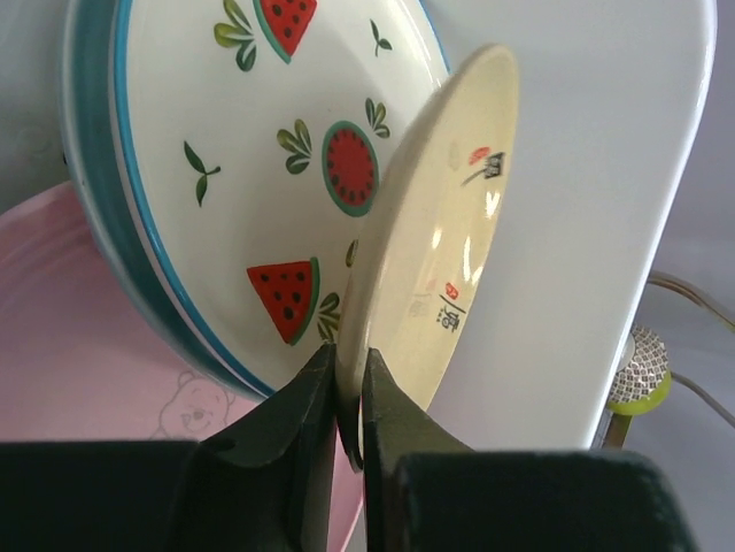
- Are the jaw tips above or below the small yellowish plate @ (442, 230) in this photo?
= below
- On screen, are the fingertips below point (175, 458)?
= no
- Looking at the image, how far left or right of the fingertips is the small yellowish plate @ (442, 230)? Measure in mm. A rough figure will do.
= right by 39
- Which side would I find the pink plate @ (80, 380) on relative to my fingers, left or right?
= left
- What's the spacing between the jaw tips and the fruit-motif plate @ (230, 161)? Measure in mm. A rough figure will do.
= 74
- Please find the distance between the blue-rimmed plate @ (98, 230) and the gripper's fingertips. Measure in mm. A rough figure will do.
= 81
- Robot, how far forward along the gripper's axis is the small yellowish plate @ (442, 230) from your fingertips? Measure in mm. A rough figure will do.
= 69
